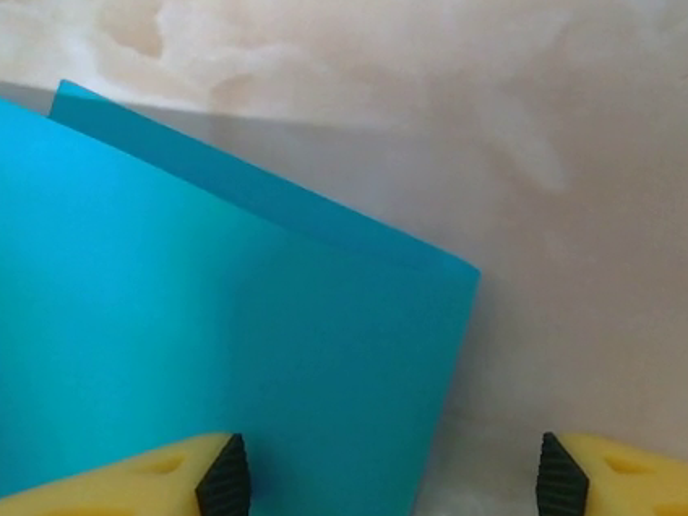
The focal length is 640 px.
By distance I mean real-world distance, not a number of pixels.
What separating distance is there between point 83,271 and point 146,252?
1.4 cm

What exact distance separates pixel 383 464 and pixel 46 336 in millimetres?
67

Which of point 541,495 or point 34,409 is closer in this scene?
point 541,495

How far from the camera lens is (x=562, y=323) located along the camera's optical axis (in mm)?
92

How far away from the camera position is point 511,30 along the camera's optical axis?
90 mm

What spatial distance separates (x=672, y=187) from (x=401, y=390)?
5.0cm

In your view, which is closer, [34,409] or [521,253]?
[521,253]

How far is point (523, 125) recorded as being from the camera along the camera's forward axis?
9.1 centimetres

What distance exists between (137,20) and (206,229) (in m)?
0.039

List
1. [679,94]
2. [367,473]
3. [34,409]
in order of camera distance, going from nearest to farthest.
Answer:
[679,94], [367,473], [34,409]

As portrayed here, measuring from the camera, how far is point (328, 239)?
103 millimetres

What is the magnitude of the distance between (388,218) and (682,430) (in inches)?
2.07

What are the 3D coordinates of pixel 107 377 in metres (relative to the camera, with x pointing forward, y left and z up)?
(0.120, 0.042, -0.021)

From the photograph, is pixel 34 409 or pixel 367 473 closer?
pixel 367 473

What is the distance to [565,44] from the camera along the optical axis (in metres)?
0.088

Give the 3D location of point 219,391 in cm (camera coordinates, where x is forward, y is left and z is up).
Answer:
(11.2, 2.1, -2.3)

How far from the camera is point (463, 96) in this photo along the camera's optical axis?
0.094 metres

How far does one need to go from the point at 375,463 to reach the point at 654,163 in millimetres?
63

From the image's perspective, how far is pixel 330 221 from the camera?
4.03 inches

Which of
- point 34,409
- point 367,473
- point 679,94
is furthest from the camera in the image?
point 34,409

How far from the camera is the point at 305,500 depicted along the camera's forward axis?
0.357ft

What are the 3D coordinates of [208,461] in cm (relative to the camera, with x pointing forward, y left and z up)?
(8.3, 1.7, -2.5)

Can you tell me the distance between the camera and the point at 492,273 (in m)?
0.095
